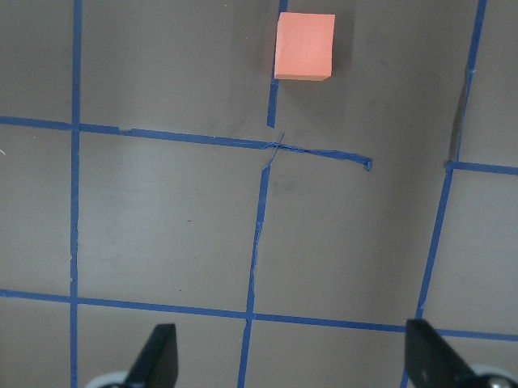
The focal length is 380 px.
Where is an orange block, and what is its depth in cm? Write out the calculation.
Position in the image: (304, 34)
Opposite edges: (276, 45), (331, 48)
Size in the image = sqrt((331 - 276)**2 + (48 - 45)**2) = 55 px
Actual size ~ 6.0 cm
Distance = focal length * actual size / size in the image = 380 * 6.0 / 55 = 41.5 cm
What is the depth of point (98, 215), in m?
0.495
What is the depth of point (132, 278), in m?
0.513
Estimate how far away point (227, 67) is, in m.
0.461
